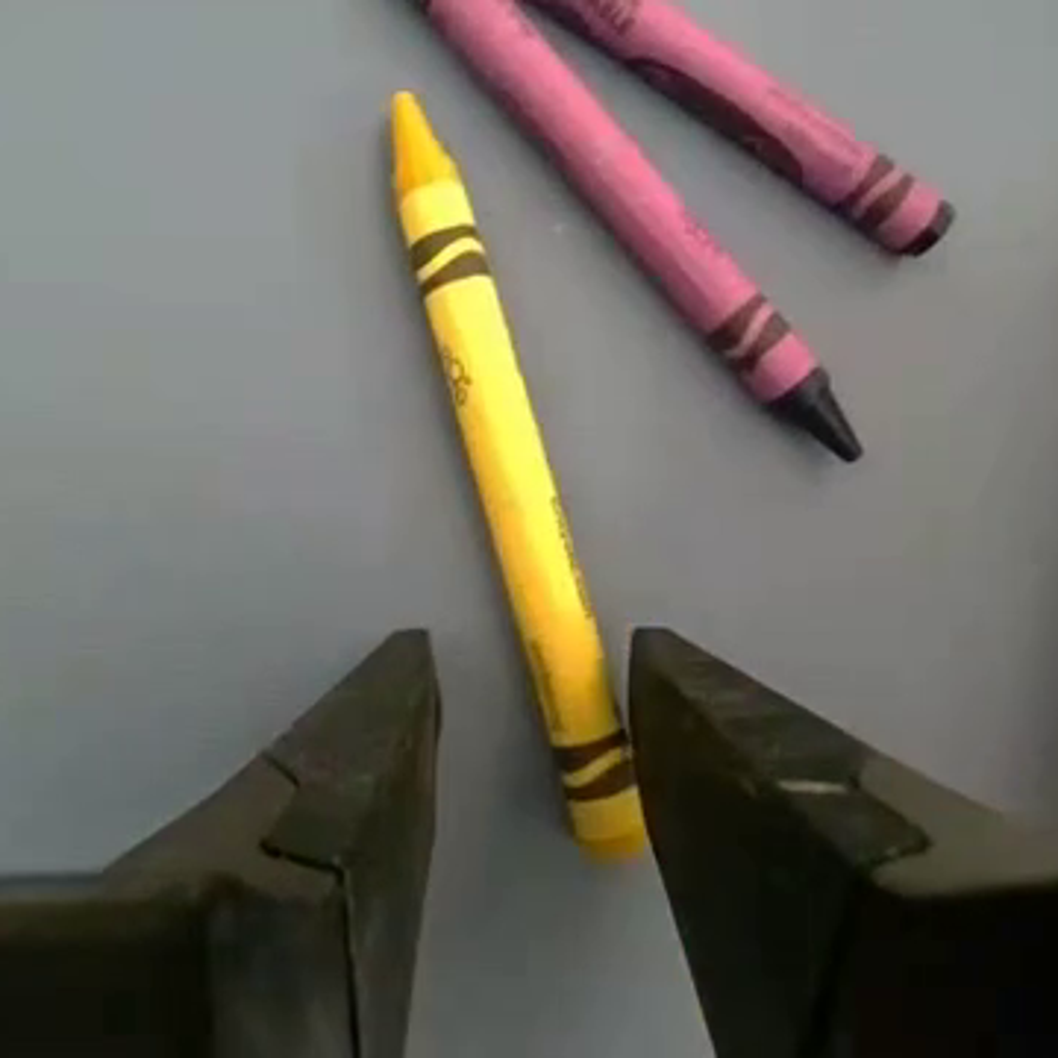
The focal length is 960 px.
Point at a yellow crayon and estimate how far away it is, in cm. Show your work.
Position in the image: (504, 468)
Edges: (401, 91), (621, 860)
Apparent size = √((621 − 401)² + (860 − 91)²) = 800 px
Real size ≈ 9.3 cm
Distance from the camera = focal length × real size ÷ apparent size = 960 × 9.3 ÷ 800 = 11.2 cm
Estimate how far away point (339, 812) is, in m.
0.065
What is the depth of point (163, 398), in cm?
10.5
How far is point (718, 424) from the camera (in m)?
0.122
